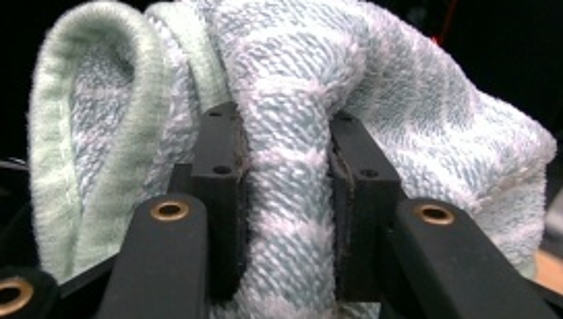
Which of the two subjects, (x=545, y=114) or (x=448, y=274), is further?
(x=545, y=114)

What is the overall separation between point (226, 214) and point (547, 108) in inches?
63.34

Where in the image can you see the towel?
(299, 88)

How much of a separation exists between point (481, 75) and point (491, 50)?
103 mm

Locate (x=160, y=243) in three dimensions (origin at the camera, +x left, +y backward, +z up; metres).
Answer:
(0.017, -0.062, -0.012)

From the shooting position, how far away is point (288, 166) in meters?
0.084

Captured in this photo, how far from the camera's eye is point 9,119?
3.585ft

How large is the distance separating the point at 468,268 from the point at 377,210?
19mm

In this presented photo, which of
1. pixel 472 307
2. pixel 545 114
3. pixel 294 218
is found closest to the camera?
pixel 472 307

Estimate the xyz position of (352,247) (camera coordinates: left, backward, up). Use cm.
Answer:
(-1.2, -8.0, -1.5)

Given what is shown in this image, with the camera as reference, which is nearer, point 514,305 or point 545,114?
point 514,305

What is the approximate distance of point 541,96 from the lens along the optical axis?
146.4 centimetres

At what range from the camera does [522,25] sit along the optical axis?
4.914ft

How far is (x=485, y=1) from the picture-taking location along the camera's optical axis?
162.6cm

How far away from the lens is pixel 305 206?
8.3 centimetres

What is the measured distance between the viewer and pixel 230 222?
0.245 ft

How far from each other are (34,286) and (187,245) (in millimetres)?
21

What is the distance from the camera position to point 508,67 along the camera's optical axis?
1582 millimetres
